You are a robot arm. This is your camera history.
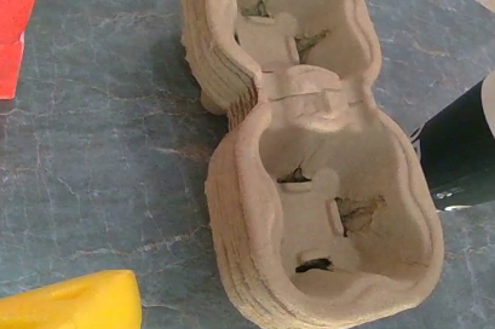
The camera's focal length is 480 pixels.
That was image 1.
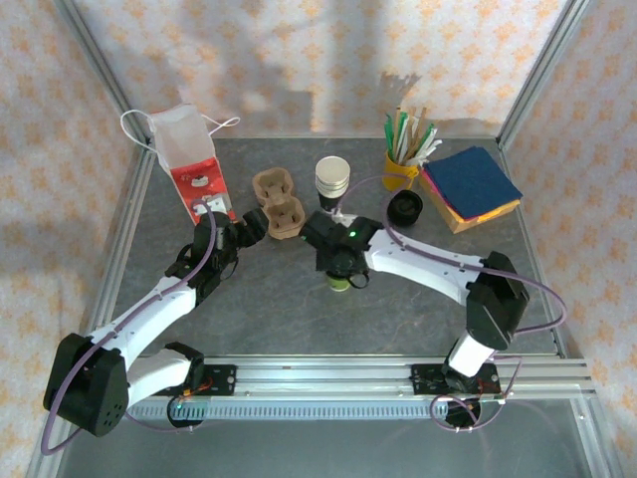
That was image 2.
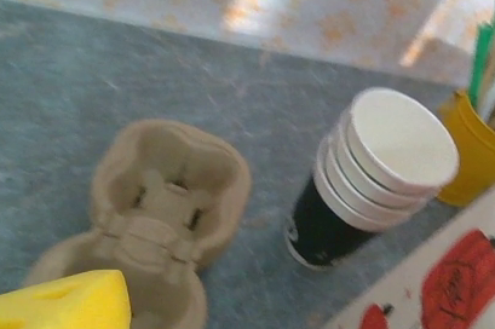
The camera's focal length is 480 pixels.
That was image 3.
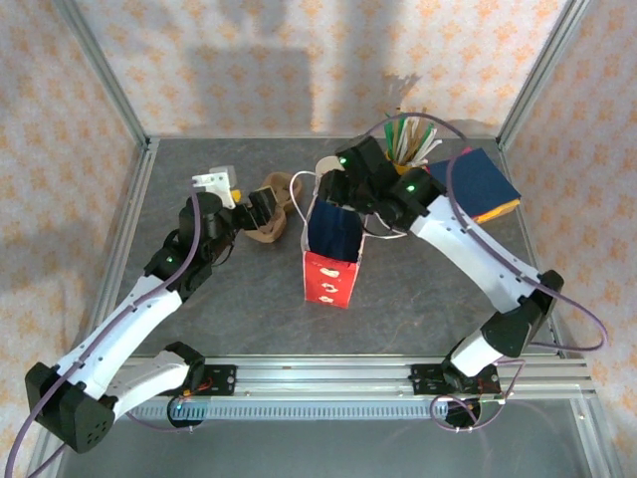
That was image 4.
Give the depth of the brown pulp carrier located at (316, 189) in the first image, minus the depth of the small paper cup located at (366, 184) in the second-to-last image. -0.066 meters
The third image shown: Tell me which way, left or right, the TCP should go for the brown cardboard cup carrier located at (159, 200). Left
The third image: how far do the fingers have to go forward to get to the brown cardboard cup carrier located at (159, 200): 0.242 meters
